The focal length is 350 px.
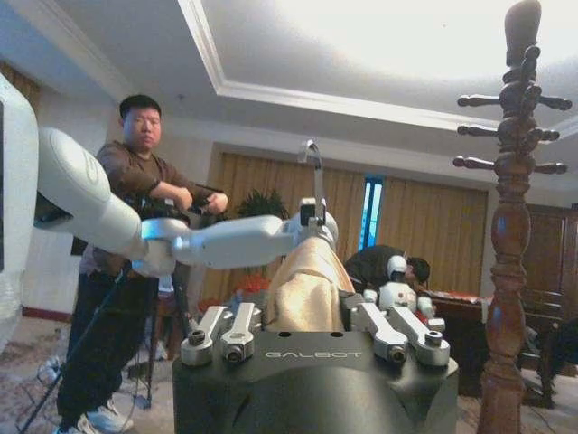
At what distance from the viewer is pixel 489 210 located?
4944mm

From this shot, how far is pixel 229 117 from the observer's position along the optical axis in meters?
4.156

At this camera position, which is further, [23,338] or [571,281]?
[571,281]

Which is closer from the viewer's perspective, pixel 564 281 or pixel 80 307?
pixel 80 307

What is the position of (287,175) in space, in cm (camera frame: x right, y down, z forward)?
(4.3, -60.3, 496.3)

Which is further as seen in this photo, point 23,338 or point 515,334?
point 23,338

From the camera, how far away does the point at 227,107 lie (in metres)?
3.870

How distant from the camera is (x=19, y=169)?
30.0cm

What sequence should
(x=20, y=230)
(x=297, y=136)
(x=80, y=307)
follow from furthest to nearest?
(x=297, y=136), (x=80, y=307), (x=20, y=230)

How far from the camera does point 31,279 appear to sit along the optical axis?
363.1 cm

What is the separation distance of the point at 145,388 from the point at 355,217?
3.533 meters

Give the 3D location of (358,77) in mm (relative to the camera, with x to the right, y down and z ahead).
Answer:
(642, -1237, 3079)

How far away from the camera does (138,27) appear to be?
2.572 metres

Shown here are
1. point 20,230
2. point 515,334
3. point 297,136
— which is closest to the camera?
point 20,230

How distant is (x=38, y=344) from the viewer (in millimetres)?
2765

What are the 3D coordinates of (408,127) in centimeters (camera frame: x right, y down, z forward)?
(130.3, -95.5, 370.0)

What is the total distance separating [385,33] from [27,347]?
3505mm

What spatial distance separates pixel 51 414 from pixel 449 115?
12.990ft

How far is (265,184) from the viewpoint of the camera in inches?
194.75

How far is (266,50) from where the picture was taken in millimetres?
2845

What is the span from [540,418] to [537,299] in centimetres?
197.6

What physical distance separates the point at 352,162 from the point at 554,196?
272.6 cm

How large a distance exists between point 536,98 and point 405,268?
2104mm
